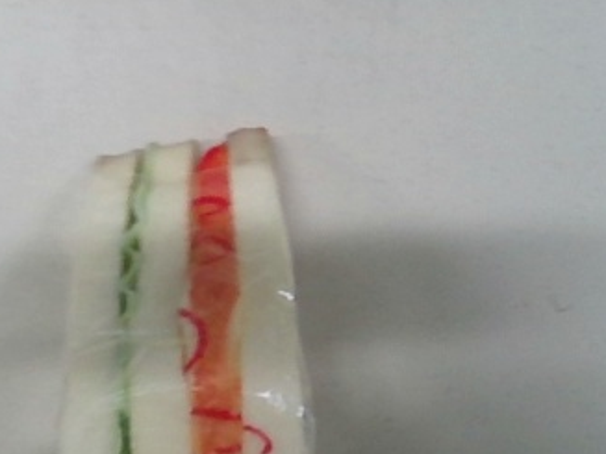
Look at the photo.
* **the point at column 327, row 438 observed depth:** 21 cm
* **the sandwich at pixel column 184, row 397 observed depth:** 14 cm
* **the point at column 347, row 171 observed depth:** 20 cm
* **the point at column 406, row 76 observed depth:** 20 cm
* **the point at column 440, row 347 observed depth:** 21 cm
* **the point at column 367, row 149 observed depth:** 20 cm
* **nearest to cam (the point at column 112, row 378|the point at column 49, row 414):** The point at column 112, row 378
